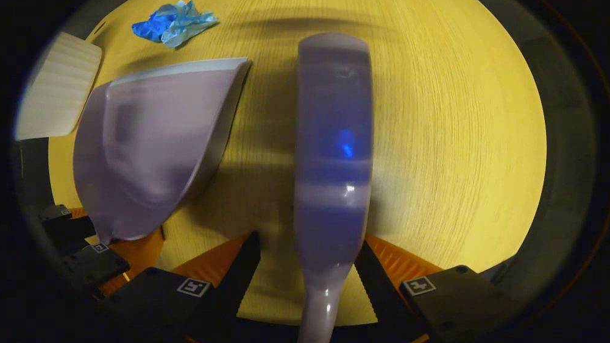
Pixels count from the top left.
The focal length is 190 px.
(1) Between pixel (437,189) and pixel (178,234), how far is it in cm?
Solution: Somewhere around 28.0 centimetres.
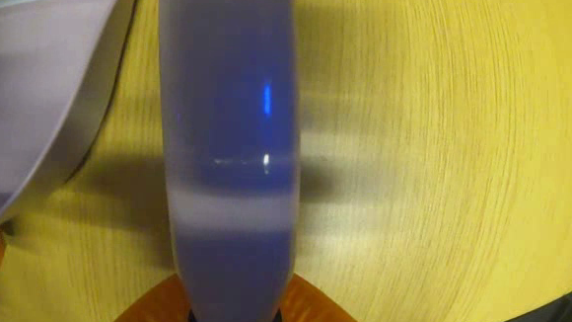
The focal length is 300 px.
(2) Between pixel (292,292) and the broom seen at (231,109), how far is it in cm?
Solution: Somewhere around 8.1 centimetres.
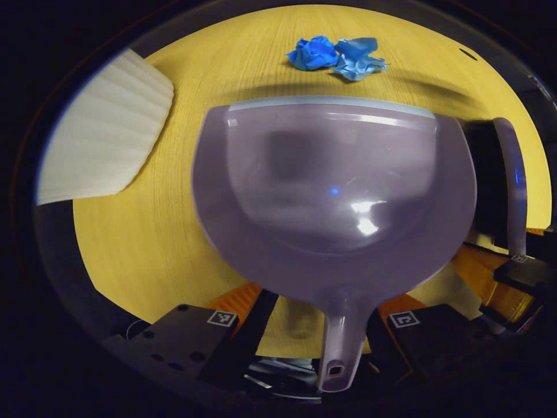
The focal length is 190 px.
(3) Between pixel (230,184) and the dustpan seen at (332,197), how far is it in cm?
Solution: Somewhere around 8.5 centimetres.
